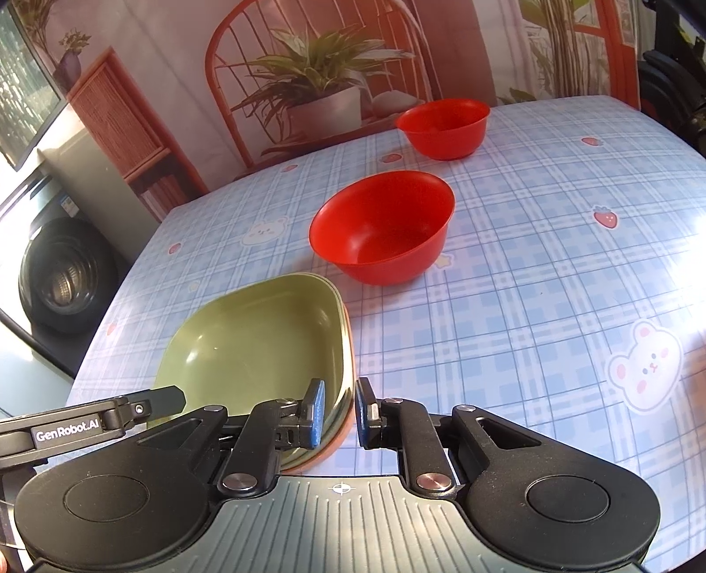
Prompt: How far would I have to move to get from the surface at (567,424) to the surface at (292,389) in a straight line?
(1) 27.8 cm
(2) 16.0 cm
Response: (2)

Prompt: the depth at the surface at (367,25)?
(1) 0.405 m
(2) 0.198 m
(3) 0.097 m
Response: (1)

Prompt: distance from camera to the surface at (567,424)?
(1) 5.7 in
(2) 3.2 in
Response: (1)

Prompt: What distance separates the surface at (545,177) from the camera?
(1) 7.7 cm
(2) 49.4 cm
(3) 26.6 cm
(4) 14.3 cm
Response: (3)

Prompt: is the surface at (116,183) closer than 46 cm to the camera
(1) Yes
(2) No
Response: (2)

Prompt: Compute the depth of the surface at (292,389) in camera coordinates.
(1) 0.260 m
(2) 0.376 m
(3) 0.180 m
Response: (3)

